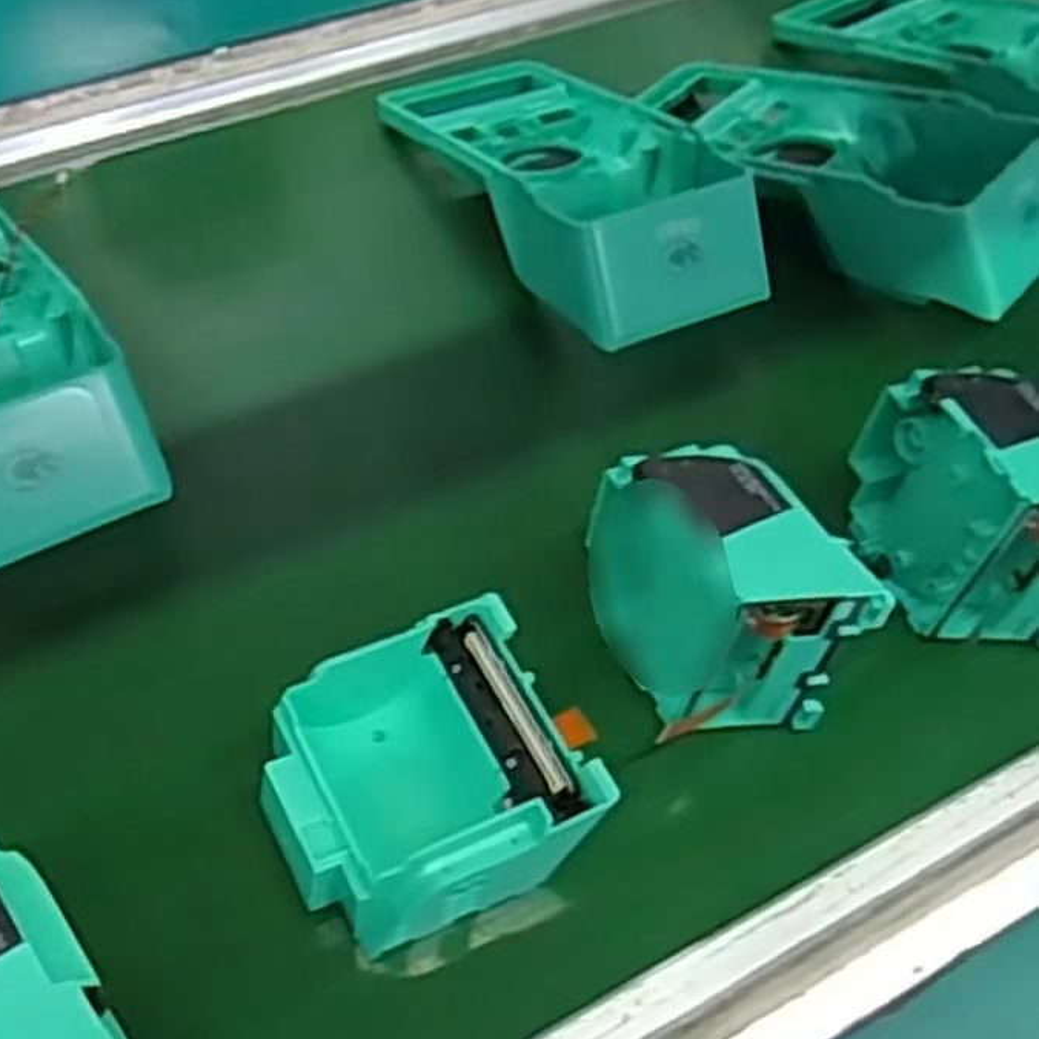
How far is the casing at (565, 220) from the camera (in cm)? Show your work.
Edge pixels: (441, 78), (728, 312)
Real size ≈ 15.1 cm
Apparent size = √((728 − 441)² + (312 − 78)²) = 370 px
Focal length ≈ 1210 px
Distance = focal length × real size ÷ apparent size = 1210 × 15.1 ÷ 370 = 49.4 cm
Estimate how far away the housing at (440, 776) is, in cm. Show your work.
Edge pixels: (302, 902), (604, 764)
Real size ≈ 9.3 cm
Apparent size = √((604 − 302)² + (902 − 764)²) = 332 px
Distance = focal length × real size ÷ apparent size = 1210 × 9.3 ÷ 332 = 33.9 cm
